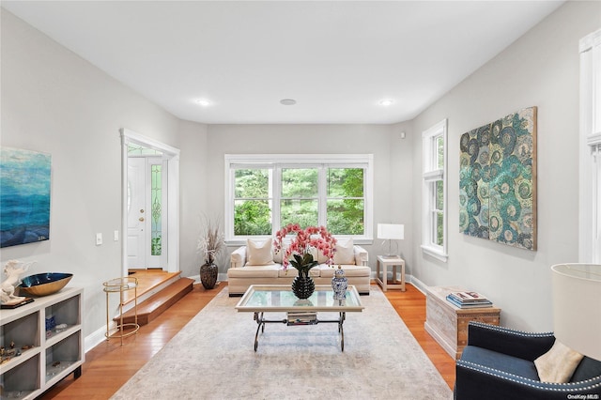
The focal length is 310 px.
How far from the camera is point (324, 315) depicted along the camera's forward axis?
3.75m

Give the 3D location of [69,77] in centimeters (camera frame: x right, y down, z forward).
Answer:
(-214, -114, 284)

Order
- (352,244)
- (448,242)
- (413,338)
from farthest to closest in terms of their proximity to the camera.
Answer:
(352,244), (448,242), (413,338)

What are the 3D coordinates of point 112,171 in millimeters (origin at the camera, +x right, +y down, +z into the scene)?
(-2130, -324, 3463)

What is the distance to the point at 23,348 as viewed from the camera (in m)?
2.11

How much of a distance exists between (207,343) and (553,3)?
4.09 m

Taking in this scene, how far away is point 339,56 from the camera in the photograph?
296 centimetres

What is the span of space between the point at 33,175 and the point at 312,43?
8.25 ft

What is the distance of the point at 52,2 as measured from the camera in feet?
7.06

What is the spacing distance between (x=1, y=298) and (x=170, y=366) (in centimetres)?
136

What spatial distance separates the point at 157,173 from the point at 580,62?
5710mm

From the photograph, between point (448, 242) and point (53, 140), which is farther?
point (448, 242)

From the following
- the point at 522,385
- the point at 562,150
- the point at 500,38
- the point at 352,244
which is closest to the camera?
the point at 522,385

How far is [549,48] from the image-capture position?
2.31 m

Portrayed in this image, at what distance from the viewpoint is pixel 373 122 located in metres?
5.54

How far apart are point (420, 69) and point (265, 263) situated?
136 inches

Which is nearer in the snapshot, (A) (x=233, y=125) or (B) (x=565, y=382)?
(B) (x=565, y=382)

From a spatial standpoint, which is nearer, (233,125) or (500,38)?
(500,38)

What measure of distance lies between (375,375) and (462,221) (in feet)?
6.66

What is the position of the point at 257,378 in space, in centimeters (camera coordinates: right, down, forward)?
(-35, 146, 250)

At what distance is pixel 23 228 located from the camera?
2.32 meters

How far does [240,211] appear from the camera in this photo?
5812mm

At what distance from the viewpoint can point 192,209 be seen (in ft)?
17.9
